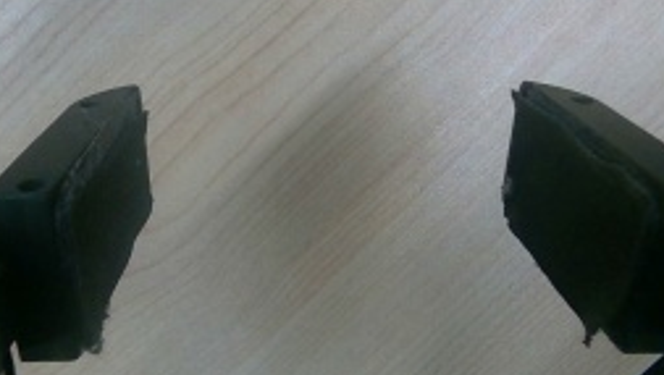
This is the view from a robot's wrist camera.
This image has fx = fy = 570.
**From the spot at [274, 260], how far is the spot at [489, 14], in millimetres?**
Looks like 87 mm.

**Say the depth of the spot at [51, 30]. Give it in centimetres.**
The depth is 13.9 cm.

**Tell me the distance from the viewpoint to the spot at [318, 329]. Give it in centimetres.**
Approximately 16.3 cm.

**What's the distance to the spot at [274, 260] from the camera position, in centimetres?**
Close to 15.7 cm.

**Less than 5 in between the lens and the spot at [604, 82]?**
no

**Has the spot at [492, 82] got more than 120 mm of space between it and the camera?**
yes

